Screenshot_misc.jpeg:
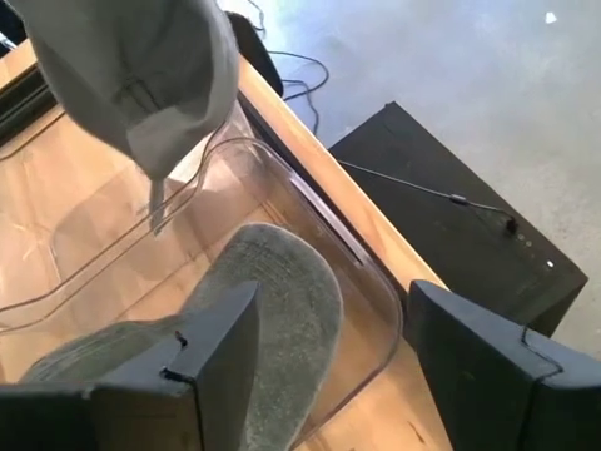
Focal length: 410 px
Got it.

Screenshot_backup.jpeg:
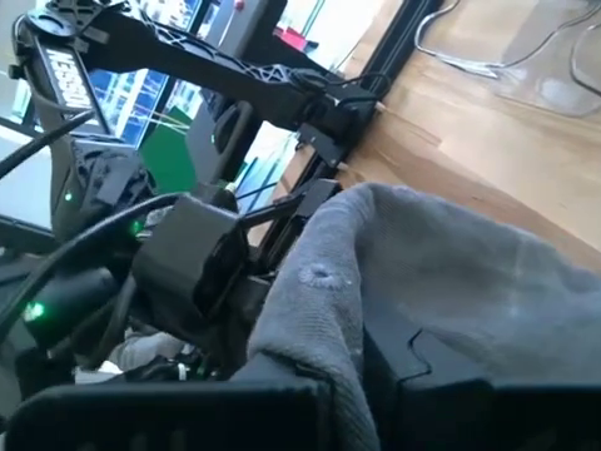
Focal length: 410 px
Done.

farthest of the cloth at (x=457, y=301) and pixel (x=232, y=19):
Pixel (x=232, y=19)
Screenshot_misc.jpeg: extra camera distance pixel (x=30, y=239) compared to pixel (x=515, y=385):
0.380 m
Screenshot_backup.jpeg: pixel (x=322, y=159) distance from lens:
0.703 m
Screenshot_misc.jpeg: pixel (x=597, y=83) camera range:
1.213 m
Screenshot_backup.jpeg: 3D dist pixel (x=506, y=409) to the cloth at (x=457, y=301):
0.120 m
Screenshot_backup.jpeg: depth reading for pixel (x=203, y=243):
0.193 m
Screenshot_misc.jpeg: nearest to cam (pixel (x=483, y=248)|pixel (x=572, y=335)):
Pixel (x=483, y=248)
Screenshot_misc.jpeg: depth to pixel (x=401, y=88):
1.435 m
